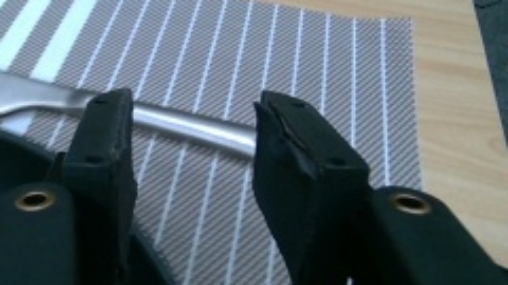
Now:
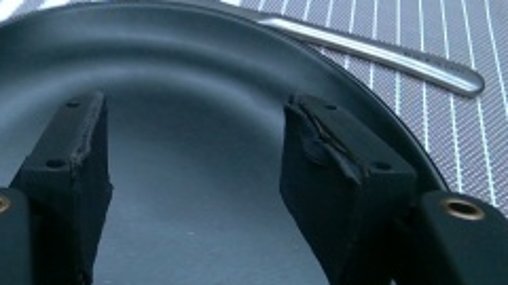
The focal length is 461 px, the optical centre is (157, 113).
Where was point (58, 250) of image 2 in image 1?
on the gripper
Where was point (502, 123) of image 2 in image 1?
hidden
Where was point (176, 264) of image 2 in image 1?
out of view
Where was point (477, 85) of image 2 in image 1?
hidden
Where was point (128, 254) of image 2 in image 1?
out of view
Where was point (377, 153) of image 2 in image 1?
on the gripper
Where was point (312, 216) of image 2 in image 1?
on the gripper
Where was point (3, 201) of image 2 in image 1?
on the gripper
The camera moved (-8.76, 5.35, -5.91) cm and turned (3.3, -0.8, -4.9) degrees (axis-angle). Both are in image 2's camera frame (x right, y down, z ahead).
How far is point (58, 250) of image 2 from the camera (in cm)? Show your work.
Match in image 1: it moves with the camera, so can't triangulate
Depth ≈ 7.7 cm
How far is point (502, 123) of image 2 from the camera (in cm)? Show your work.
Match in image 1: hidden, so can't triangulate
Depth ≈ 21.5 cm
